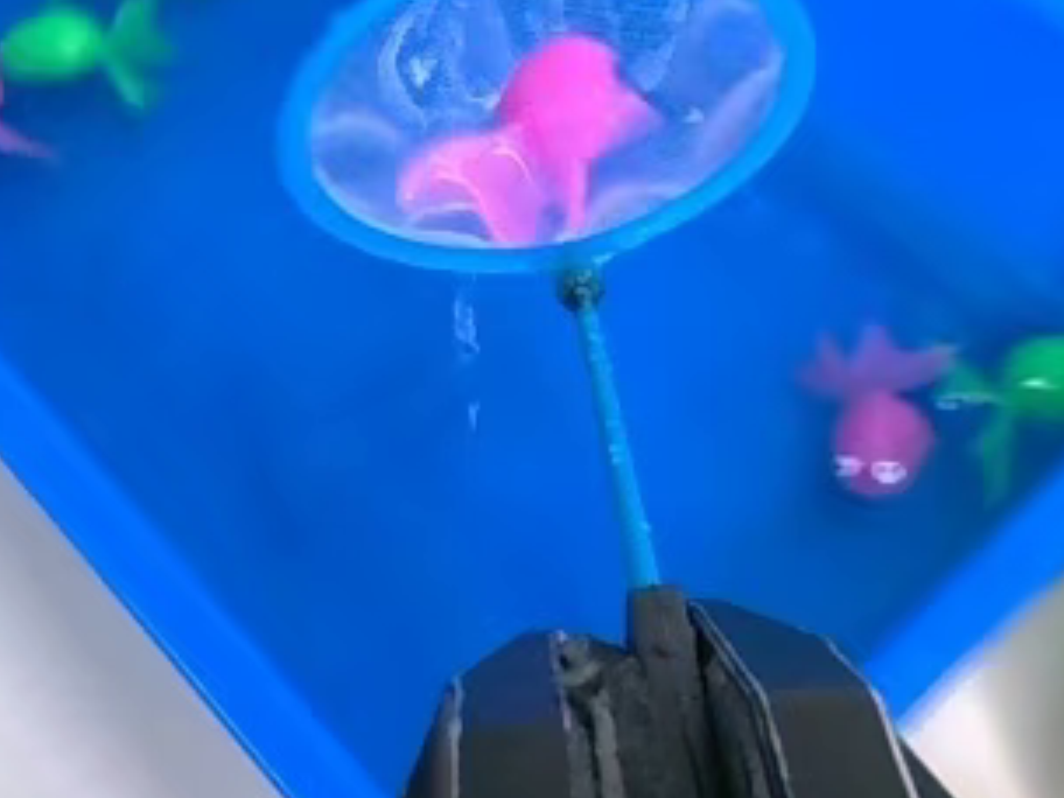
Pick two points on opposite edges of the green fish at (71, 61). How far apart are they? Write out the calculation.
Real size ~ 3.7 cm
Edges: (4, 73), (170, 46)
Size in the image = sqrt((170 - 4)**2 + (73 - 46)**2) = 168 px
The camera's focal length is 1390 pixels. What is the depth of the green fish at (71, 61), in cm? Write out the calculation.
Depth = focal length * real size / size in the image = 1390 * 3.7 / 168 = 30.6 cm
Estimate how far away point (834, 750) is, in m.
0.07
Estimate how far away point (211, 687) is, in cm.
19.4
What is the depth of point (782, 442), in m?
0.26
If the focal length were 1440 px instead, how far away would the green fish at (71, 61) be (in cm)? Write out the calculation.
Depth = focal length * real size / size in the image = 1440 * 3.7 / 168 = 31.7 cm
